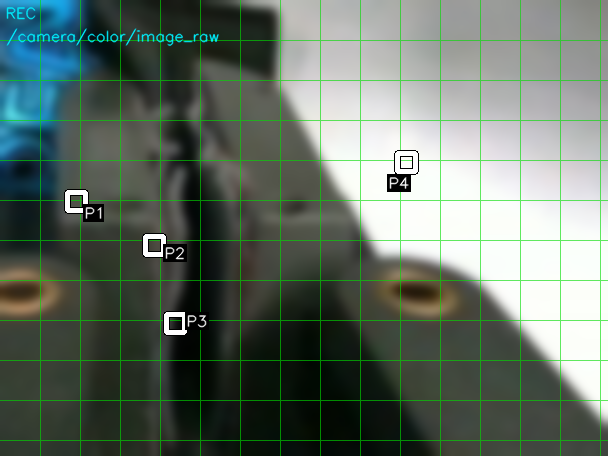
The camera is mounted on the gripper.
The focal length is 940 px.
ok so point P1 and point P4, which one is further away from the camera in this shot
point P4
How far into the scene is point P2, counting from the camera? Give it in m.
0.080 m
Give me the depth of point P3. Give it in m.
0.093 m
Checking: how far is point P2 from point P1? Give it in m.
0.008 m
